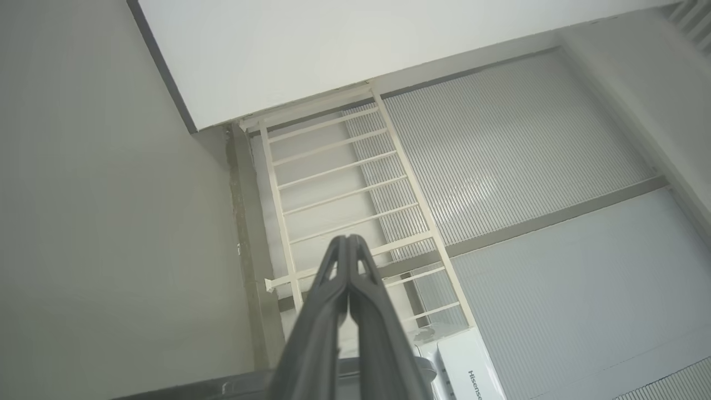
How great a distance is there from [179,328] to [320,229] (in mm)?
713

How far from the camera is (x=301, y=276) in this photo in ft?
4.151

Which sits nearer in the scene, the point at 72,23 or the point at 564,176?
the point at 72,23

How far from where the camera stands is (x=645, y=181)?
1.302m

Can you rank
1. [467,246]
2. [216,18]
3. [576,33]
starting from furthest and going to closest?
[576,33] > [467,246] > [216,18]

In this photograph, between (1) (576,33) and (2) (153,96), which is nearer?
(2) (153,96)

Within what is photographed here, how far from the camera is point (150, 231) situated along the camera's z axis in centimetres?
84.0

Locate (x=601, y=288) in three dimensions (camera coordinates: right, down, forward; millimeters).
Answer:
(1091, 416, 1163)

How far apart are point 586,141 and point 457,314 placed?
115.0 centimetres

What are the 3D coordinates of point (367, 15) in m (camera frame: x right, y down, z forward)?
(0.052, -0.712, 1.071)

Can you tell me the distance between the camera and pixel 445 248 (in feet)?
4.272

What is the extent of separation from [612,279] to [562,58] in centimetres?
131.7

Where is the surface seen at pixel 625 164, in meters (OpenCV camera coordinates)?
(1.397, -0.151, 1.347)

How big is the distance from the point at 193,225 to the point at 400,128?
1148 mm

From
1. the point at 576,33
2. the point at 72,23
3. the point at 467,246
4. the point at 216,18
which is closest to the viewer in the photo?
the point at 72,23

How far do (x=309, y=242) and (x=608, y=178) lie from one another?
1546 millimetres

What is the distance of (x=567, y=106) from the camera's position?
1.503m

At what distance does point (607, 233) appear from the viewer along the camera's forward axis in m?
1.241

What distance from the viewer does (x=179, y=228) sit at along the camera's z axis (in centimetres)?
97.5

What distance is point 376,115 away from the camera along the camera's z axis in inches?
64.53

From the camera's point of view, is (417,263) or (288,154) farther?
(288,154)

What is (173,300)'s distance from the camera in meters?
0.836

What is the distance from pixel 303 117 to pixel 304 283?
3.217 ft
